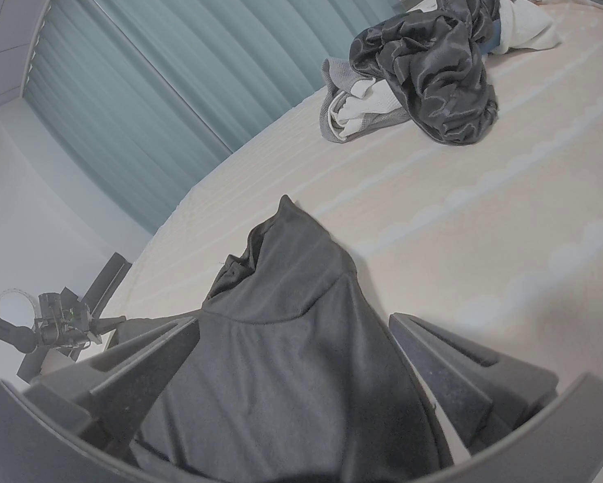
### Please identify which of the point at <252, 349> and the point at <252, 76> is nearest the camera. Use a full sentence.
For the point at <252, 349> versus the point at <252, 76>, closer to the camera is the point at <252, 349>.

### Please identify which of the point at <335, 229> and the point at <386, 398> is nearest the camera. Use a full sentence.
For the point at <335, 229> versus the point at <386, 398>, closer to the camera is the point at <386, 398>.

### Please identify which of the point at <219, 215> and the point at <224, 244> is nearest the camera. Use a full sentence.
For the point at <219, 215> versus the point at <224, 244>, closer to the camera is the point at <224, 244>.

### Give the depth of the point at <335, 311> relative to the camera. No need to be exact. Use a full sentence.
The distance from the camera to the point at <335, 311> is 14 centimeters.

